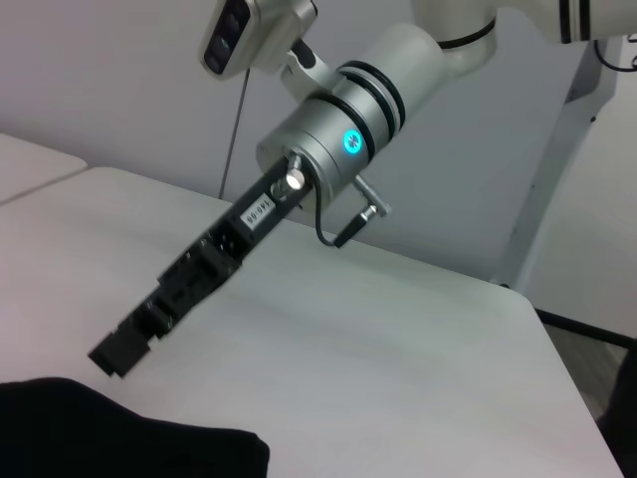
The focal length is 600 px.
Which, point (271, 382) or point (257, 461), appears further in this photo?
point (271, 382)

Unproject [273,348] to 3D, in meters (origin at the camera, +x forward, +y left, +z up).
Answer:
(0.487, 0.031, -0.085)

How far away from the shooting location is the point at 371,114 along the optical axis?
38.3 cm

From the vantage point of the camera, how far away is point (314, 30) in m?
0.749

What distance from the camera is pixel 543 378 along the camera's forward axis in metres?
0.568

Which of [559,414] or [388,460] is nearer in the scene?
[388,460]

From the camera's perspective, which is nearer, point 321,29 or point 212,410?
point 212,410

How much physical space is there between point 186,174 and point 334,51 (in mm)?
256

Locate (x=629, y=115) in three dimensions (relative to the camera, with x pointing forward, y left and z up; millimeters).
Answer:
(2572, -1334, 536)

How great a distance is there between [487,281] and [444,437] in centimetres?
43.7

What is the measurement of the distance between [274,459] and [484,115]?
21.78 inches

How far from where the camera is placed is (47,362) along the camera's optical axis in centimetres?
39.6

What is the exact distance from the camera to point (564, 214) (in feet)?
9.046

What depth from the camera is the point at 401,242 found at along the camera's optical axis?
2.719 ft

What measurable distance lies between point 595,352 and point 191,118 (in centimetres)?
270.7

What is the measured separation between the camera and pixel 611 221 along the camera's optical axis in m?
2.771

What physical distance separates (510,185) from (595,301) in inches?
95.73

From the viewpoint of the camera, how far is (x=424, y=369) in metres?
0.522

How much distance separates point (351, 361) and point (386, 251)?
12.37 inches

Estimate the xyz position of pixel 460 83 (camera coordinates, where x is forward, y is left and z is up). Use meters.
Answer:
(0.760, -0.185, 0.199)

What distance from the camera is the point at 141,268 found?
0.557 meters

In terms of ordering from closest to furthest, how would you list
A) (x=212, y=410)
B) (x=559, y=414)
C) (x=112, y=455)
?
(x=112, y=455) → (x=212, y=410) → (x=559, y=414)

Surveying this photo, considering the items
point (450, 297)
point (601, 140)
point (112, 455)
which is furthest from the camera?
point (601, 140)
